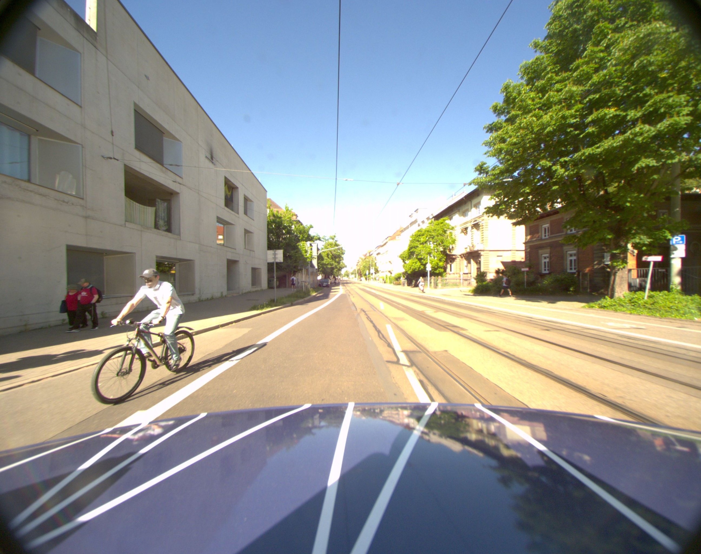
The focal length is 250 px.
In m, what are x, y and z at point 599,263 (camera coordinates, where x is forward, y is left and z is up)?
(18.38, -18.49, 1.18)

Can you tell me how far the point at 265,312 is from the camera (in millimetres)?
12652

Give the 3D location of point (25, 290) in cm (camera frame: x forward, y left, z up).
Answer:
(722, 958, -31)

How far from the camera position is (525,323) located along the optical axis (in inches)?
341

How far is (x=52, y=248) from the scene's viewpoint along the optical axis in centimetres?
790

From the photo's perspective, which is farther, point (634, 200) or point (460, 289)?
point (460, 289)

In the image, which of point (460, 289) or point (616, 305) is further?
point (460, 289)

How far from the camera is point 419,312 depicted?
11375 millimetres

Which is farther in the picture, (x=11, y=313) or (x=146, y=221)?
(x=146, y=221)

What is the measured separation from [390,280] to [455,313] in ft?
168

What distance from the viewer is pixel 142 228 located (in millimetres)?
11445

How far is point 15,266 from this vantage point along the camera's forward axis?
699 cm

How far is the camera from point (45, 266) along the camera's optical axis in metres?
7.72

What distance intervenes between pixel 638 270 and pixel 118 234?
32.1 metres

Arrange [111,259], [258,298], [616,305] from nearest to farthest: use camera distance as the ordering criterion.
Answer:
1. [111,259]
2. [616,305]
3. [258,298]

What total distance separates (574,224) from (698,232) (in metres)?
17.0

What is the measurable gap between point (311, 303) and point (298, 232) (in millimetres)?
20821

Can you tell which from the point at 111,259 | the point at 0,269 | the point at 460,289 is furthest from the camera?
the point at 460,289

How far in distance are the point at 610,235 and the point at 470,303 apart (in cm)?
681

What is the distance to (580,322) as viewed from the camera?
8.99m

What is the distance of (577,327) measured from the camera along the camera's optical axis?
798 centimetres

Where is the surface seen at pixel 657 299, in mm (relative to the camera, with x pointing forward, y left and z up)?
(10672, -13252, -869)

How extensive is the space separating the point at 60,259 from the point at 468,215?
39740 mm
